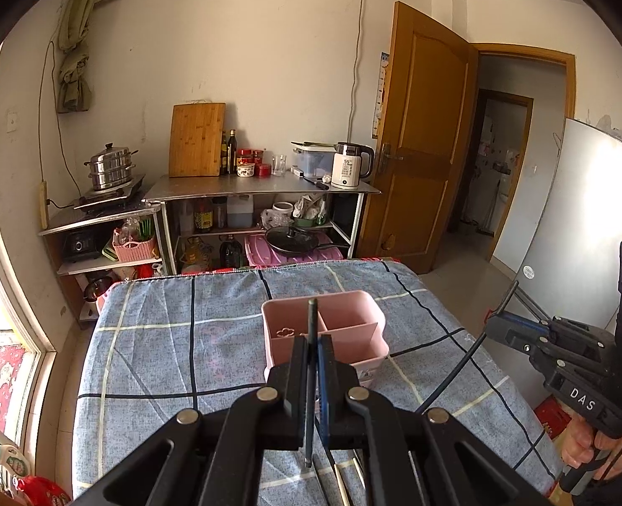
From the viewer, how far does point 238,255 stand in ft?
5.214

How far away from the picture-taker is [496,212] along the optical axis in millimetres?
3242

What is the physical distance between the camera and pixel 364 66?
137.9 centimetres

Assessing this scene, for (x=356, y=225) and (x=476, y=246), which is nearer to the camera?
(x=356, y=225)

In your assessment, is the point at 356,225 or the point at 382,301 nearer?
the point at 382,301

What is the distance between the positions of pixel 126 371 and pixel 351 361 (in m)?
0.360

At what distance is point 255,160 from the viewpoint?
1454mm

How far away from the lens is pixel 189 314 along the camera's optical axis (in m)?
0.450

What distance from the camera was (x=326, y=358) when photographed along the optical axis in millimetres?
95

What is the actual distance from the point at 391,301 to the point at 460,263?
2.234 meters

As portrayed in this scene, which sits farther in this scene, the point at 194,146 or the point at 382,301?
the point at 194,146

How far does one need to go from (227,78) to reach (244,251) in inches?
43.17

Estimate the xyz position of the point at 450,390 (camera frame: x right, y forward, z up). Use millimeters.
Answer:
(239, 345, -227)

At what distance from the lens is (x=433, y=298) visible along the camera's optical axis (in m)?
0.575

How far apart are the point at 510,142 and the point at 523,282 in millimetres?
3111

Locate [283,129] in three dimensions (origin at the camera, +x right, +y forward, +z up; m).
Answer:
(-0.169, 1.454, 0.759)

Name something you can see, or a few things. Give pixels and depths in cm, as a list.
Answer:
- pink divided caddy (348,319): 35.5 cm

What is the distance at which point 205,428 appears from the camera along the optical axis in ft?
0.203
